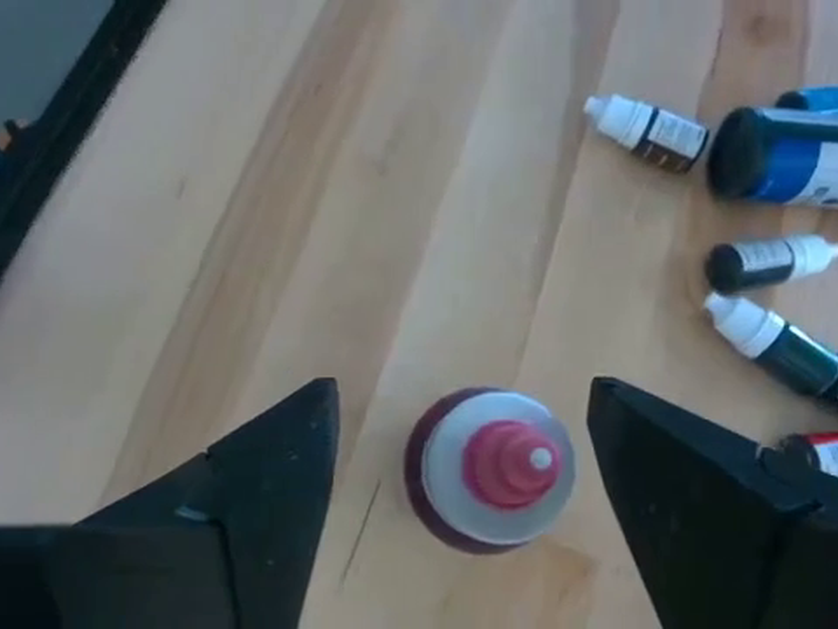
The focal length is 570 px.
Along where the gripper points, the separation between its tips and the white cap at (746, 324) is 92 mm.
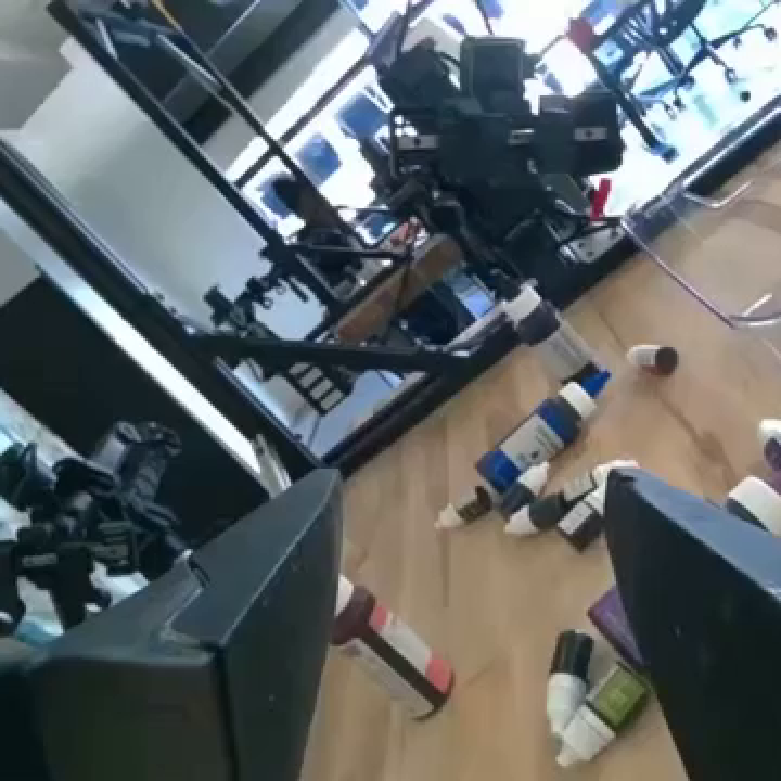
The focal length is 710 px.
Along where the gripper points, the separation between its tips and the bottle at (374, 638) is 209 mm.
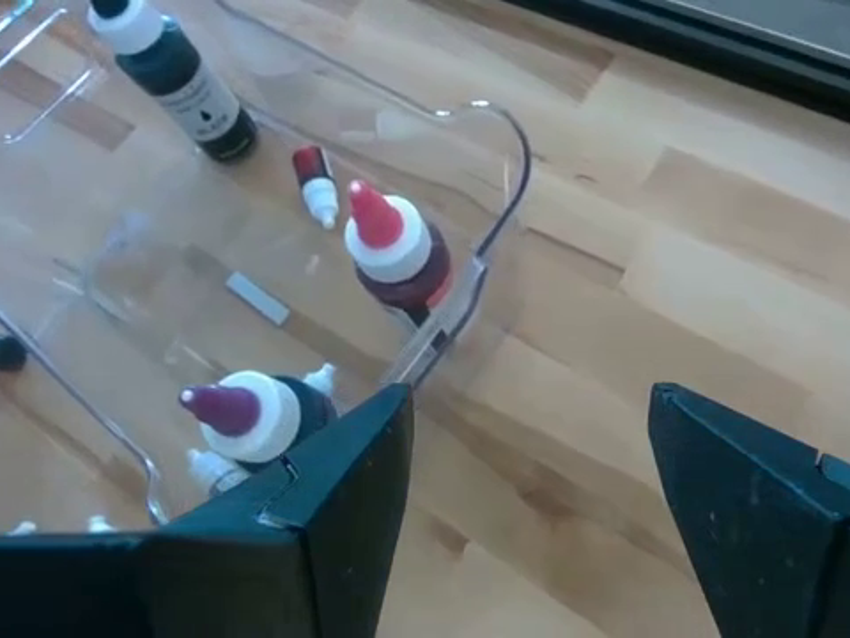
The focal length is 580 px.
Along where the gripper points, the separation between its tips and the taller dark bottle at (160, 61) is 204 mm.
